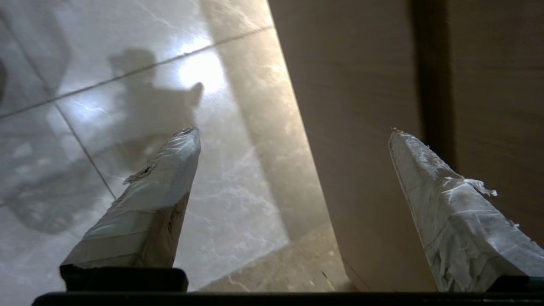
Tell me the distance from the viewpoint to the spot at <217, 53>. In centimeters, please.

~61.3 centimeters

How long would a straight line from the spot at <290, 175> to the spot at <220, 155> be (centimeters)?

~19.7 centimeters

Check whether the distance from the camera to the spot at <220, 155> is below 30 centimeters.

Nope

